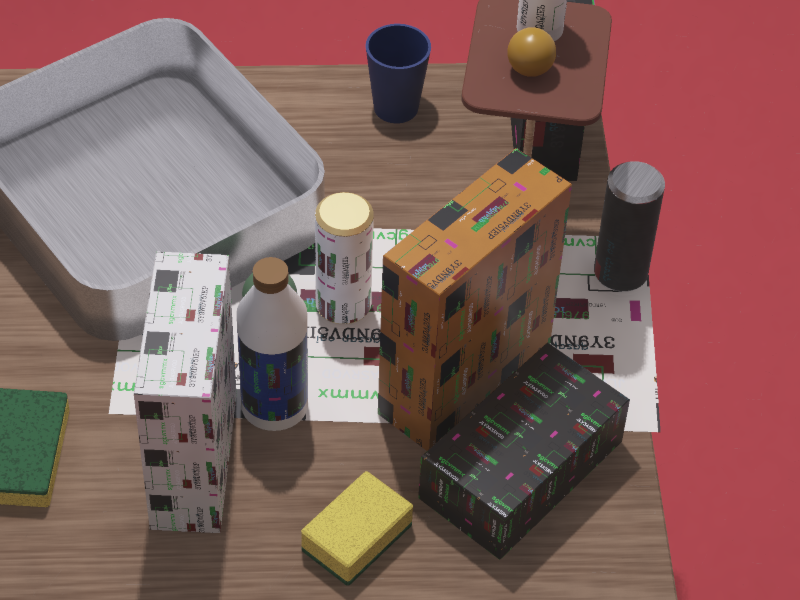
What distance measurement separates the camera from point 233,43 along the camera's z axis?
3.441 meters

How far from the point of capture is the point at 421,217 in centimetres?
201.4

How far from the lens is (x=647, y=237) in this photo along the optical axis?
1.900 meters

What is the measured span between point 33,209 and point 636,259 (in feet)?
1.945

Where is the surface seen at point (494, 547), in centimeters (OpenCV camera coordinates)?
(8.2, 21.4, 175.3)

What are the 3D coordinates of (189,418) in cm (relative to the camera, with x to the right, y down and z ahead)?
(-17.0, 9.6, 164.1)

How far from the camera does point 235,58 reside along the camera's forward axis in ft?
11.215

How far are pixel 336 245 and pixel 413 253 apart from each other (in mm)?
161

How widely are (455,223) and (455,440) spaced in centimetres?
19.3

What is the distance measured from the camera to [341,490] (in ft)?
5.914

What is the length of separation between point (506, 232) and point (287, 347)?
0.216 metres

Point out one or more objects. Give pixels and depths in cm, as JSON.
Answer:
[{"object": "bottle", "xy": [272, 349], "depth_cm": 175.0}, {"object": "box", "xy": [522, 449], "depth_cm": 175.6}]

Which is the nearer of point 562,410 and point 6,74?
point 562,410

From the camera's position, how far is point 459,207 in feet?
5.650

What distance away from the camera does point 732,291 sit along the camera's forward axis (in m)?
3.121

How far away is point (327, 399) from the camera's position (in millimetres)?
1866

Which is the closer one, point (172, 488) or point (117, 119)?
point (172, 488)

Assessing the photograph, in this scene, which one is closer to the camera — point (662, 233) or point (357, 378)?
point (357, 378)
